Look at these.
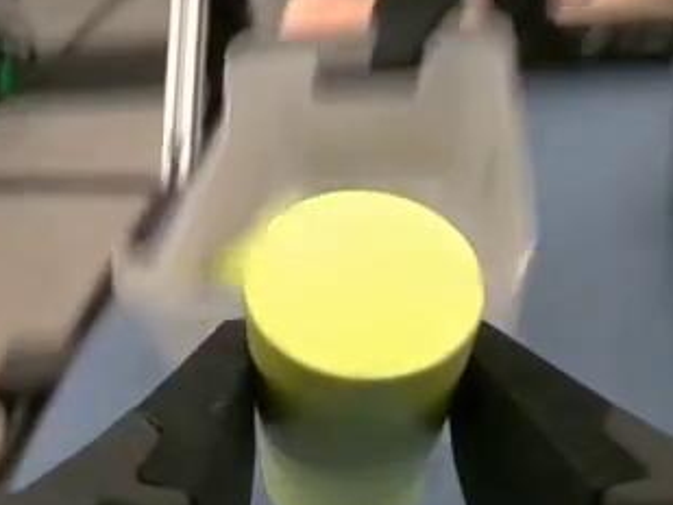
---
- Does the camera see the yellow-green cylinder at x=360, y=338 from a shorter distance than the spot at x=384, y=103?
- yes
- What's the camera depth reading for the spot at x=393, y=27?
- approx. 0.194 m
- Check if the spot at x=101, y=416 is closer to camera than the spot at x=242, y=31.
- yes
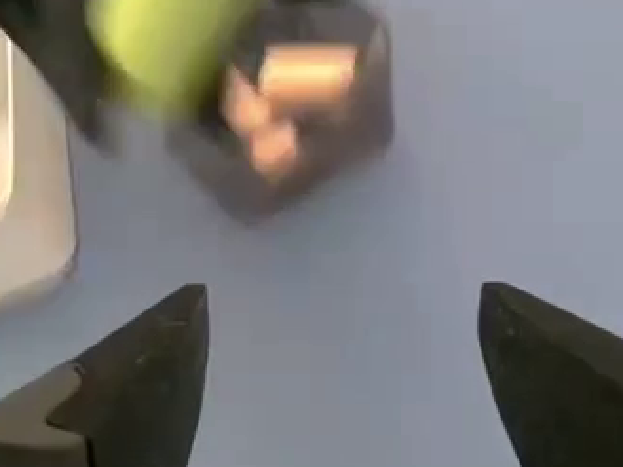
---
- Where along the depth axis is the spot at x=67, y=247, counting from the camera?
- approx. 0.379 m
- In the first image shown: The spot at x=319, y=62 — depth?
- approx. 0.360 m
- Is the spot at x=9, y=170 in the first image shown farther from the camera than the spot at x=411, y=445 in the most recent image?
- yes
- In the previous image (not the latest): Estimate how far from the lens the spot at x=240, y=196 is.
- approx. 0.351 m
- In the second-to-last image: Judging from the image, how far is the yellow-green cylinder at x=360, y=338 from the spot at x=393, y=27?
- approx. 0.134 m
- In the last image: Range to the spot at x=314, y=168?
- approx. 0.360 m
